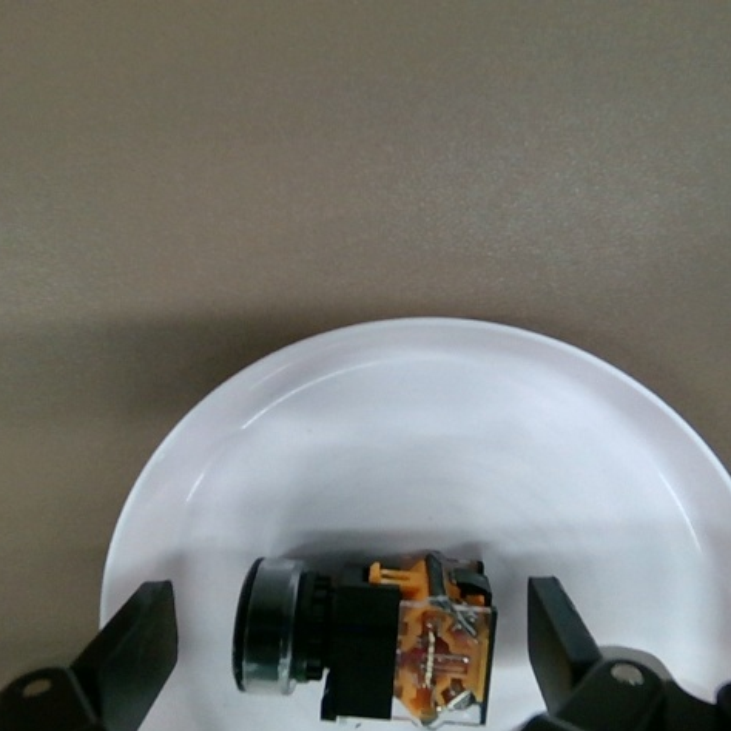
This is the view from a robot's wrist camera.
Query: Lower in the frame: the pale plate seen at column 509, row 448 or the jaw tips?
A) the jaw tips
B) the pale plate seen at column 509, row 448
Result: A) the jaw tips
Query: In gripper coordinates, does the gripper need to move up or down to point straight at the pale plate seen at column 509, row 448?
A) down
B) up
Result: B) up
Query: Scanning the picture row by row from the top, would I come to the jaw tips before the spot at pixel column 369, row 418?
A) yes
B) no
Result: B) no
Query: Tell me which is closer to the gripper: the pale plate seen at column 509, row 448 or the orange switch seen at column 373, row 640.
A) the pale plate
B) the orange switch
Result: B) the orange switch
